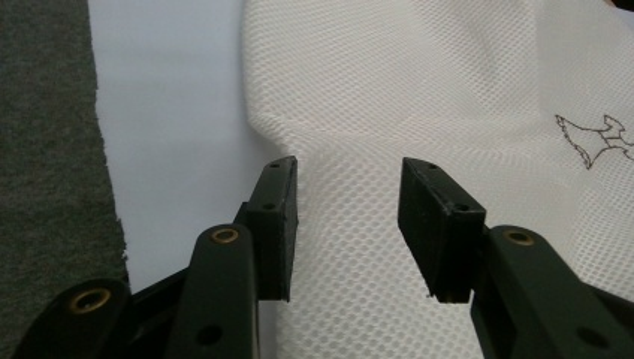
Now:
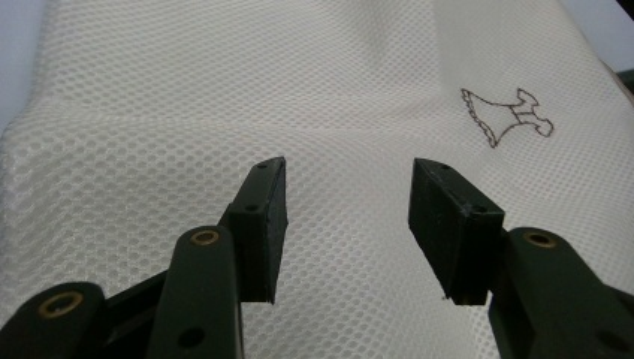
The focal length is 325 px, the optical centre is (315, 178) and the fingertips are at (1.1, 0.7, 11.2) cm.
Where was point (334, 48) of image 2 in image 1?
[452, 76]
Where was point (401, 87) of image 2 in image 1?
[508, 112]
